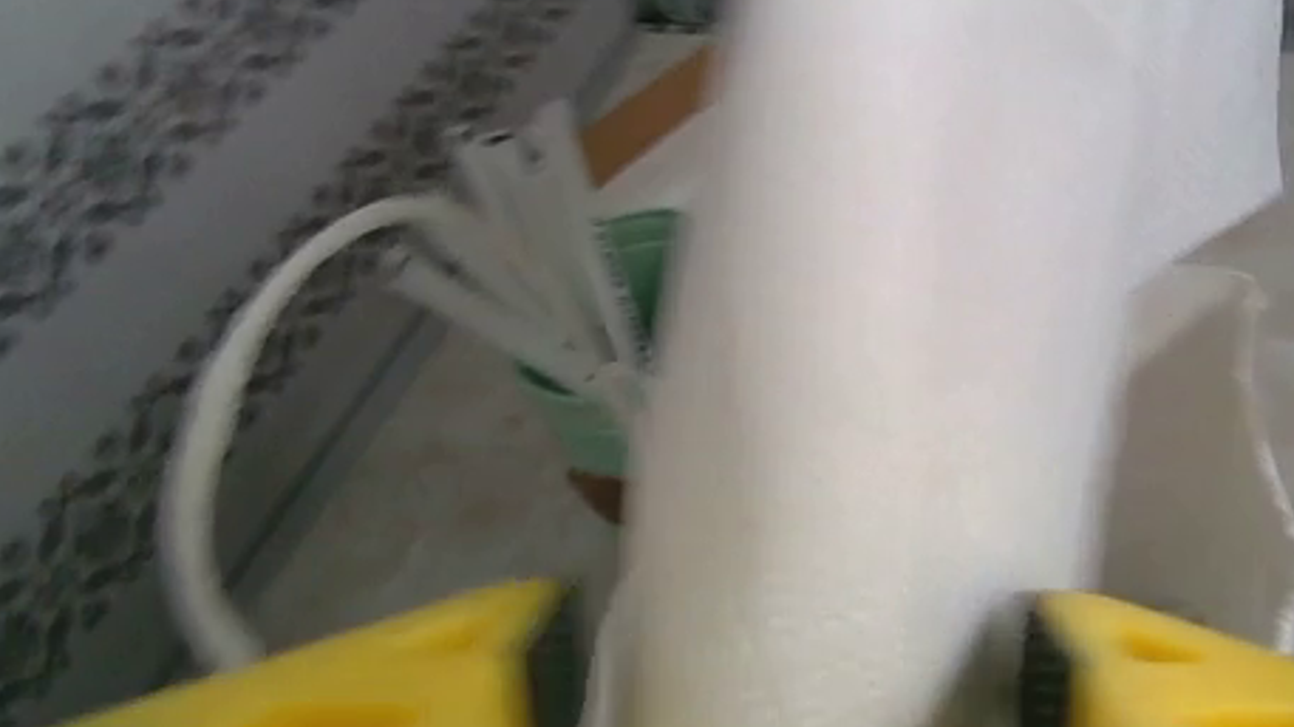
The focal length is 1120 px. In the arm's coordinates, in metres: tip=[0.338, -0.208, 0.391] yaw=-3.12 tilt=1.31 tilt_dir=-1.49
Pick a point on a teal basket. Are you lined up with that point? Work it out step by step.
Teal basket: pixel (593, 439)
Going straight down, the gripper lands at: (800, 641)
Offset right in the picture ≈ -0.131 m
Offset up in the picture ≈ 0.223 m
Picture right, in the arm's axes = (cos(yaw), sin(yaw)) = (cos(-3.12), sin(-3.12)) = (-1.000, -0.022)
Picture up, in the arm's axes = (-sin(yaw), cos(yaw)) = (0.022, -1.000)
Move = offset right × picture right + offset up × picture up = -0.131 × (-1.000, -0.022) + 0.223 × (0.022, -1.000) = (0.136, -0.220) m
New position = tip + move = (0.338, -0.208) + (0.136, -0.220) = (0.474, -0.428) m
Length of the move = √(0.136² + (-0.220)²) = 0.259 m
Lined up (within 0.02 m)? 0.259 ≥ 0.02, so no
